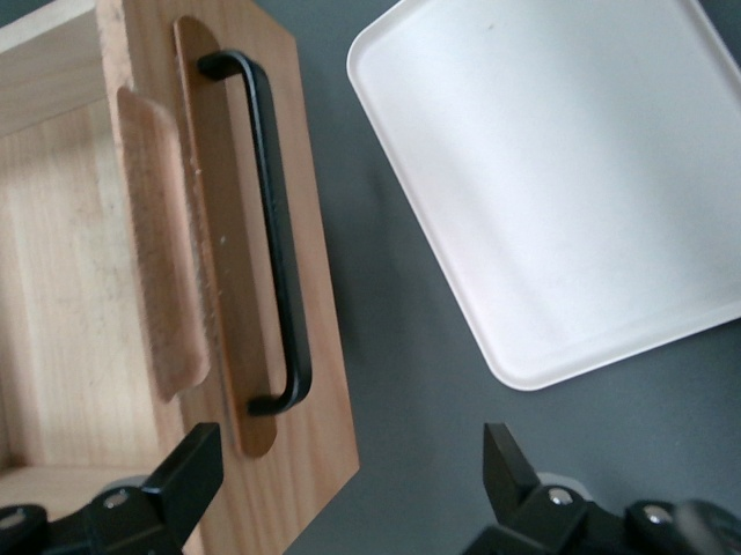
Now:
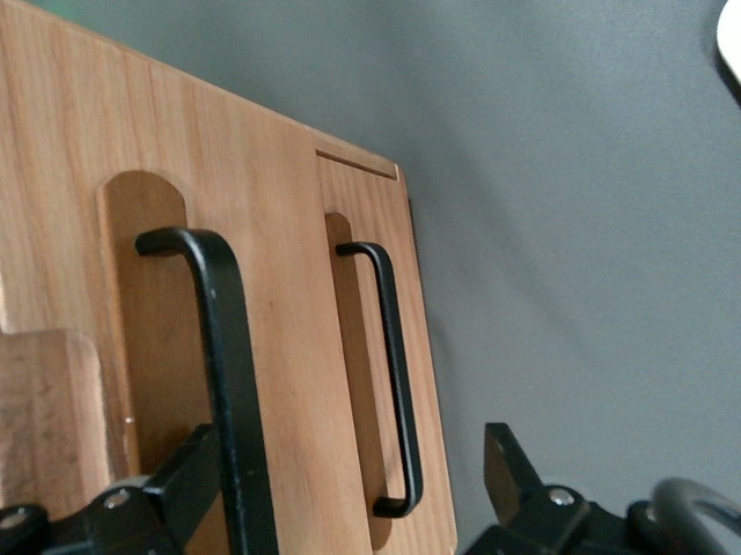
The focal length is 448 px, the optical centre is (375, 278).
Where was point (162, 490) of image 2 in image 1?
on the gripper
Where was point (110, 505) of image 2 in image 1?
on the gripper
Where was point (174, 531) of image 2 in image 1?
on the gripper
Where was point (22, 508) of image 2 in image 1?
on the gripper
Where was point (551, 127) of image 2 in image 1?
hidden
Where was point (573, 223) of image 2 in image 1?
hidden
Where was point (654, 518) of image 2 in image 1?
on the gripper
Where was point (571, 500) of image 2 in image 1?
on the gripper
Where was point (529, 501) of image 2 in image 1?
on the gripper
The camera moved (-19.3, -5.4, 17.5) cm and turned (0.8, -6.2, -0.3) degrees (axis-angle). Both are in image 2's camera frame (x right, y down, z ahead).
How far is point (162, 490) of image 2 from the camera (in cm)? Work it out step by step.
In image 1: it moves with the camera, so can't triangulate
Depth: about 10.6 cm
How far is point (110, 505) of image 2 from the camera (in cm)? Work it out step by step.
In image 1: it moves with the camera, so can't triangulate
Depth: about 9.5 cm
